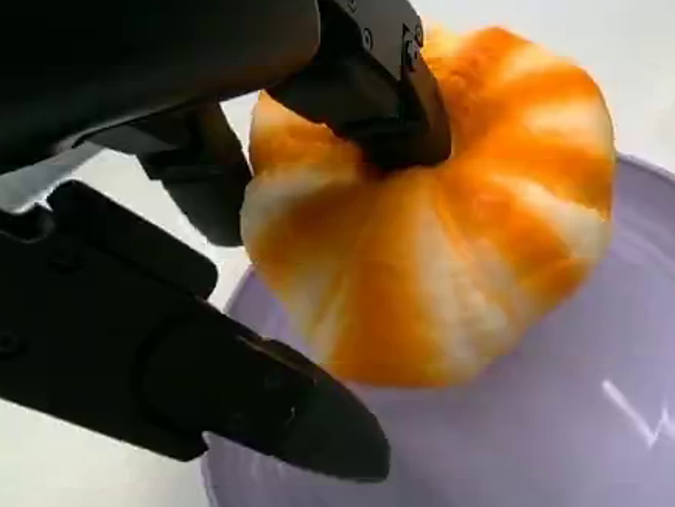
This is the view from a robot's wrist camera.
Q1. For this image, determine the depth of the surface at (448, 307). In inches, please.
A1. ~5.1 in

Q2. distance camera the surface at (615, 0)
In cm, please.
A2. ~32.4 cm

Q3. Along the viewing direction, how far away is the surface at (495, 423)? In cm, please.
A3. ~21.2 cm

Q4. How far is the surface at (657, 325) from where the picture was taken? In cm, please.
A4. ~20.8 cm

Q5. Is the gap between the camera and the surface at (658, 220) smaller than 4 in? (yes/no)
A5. no

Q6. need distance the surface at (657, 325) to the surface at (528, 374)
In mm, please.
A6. ~46 mm

